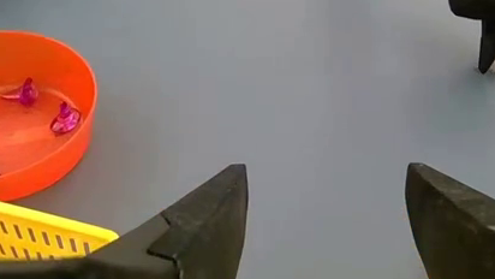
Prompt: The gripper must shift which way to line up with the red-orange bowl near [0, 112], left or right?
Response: left

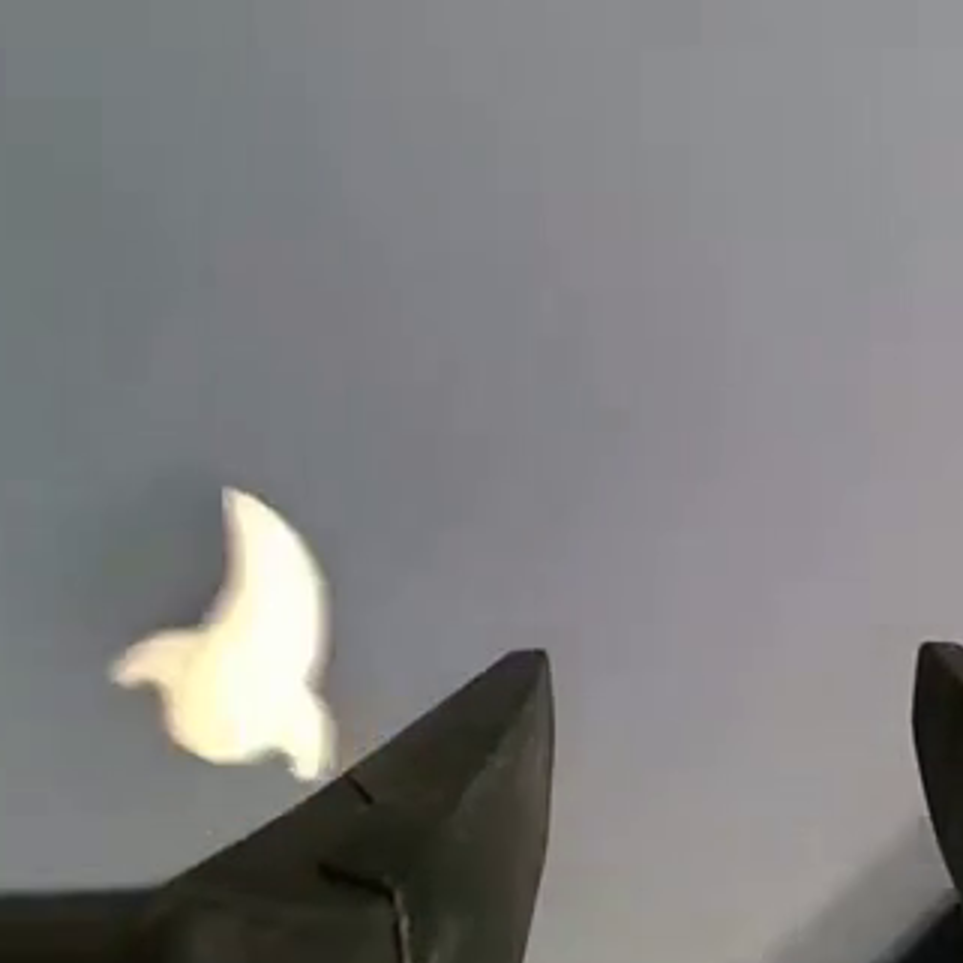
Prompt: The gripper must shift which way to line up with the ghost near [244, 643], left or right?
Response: left

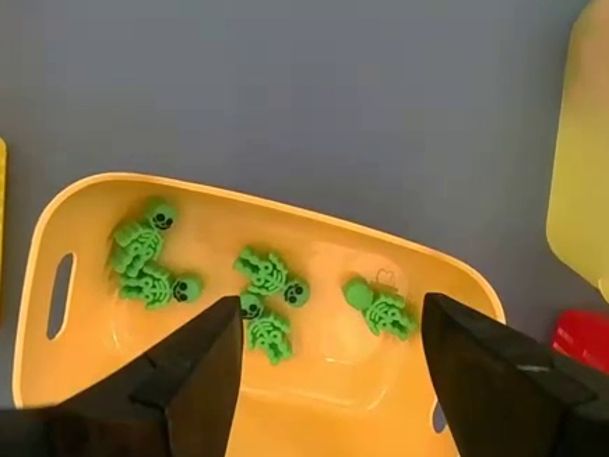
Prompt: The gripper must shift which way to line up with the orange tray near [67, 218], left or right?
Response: left

